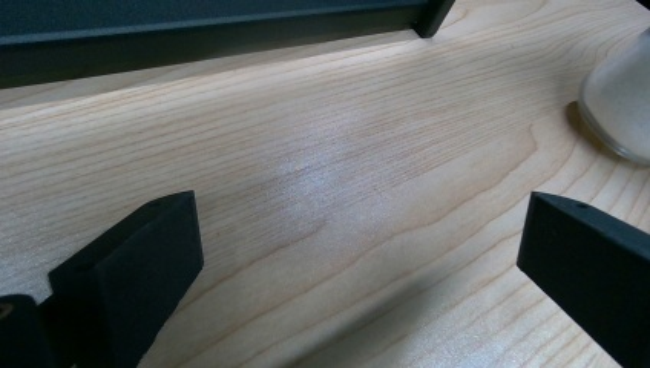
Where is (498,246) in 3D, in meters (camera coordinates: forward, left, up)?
(0.143, -0.075, -0.027)

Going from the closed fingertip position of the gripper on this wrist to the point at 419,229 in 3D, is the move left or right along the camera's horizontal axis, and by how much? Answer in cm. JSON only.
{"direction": "right", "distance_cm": 2.9}

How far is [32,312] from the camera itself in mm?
47

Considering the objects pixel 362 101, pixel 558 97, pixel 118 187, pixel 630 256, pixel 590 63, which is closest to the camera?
pixel 630 256

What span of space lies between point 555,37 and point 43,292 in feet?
1.214

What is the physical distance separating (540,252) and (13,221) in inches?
5.92

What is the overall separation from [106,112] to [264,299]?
0.093m

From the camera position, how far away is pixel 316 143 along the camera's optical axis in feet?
0.481

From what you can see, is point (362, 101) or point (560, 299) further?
point (362, 101)

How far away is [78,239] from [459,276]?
0.431 ft

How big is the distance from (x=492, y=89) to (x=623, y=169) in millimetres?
90

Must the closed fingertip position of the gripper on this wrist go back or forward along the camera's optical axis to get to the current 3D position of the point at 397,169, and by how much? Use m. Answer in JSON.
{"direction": "forward", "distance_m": 0.038}

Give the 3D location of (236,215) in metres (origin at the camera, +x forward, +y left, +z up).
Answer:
(0.118, 0.031, -0.011)

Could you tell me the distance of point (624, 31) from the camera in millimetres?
339

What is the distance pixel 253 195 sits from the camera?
124 mm

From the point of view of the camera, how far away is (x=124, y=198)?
0.362ft

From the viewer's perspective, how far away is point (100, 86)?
0.132 meters

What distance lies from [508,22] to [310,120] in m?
0.224

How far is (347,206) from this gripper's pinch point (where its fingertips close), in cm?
1.9

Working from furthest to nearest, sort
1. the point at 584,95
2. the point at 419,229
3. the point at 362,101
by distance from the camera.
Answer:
the point at 584,95, the point at 362,101, the point at 419,229

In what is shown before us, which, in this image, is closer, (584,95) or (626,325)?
(626,325)

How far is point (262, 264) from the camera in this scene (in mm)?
111

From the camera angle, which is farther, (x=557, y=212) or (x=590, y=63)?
(x=590, y=63)

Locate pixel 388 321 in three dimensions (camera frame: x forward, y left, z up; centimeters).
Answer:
(11.2, -2.1, -4.6)

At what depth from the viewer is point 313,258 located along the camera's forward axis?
117 mm

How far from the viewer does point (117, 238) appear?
0.063m

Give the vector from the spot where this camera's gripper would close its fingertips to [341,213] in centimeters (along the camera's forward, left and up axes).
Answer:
(1.7, 0.3, -0.4)
